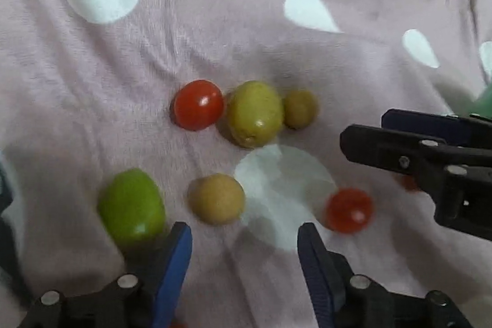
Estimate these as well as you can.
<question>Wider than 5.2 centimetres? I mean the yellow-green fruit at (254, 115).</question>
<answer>No.</answer>
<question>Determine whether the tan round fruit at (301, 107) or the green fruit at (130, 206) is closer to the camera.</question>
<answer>green fruit</answer>
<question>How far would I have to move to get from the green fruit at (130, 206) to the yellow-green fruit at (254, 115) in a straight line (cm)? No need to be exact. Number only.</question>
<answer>8</answer>
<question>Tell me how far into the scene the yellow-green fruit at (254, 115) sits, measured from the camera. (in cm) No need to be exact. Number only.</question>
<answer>16</answer>
